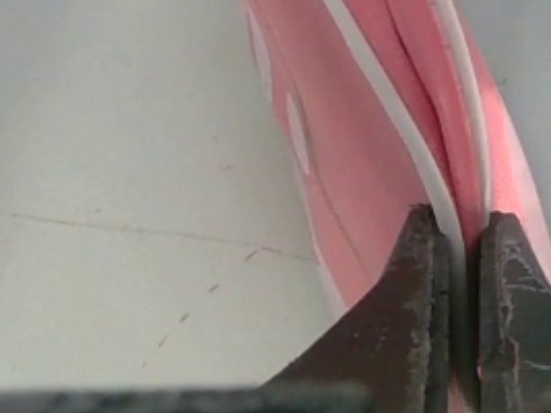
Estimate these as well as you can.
[request] How far into the scene is the surface at (205, 44), counting from the camera? (in mm) Leave out the unit.
[reply] 341
[request] Has the surface at (176, 219) got more than 600 millimetres of space between it and the camera?
[reply] nope
[request] What's the spatial distance between the surface at (298, 85) and the surface at (236, 160)? (in mm) Leave out the unit.
[reply] 199
[request] How much is the distance from the surface at (424, 32) to the surface at (176, 219)? (in mm) Leave out the unit.
[reply] 231
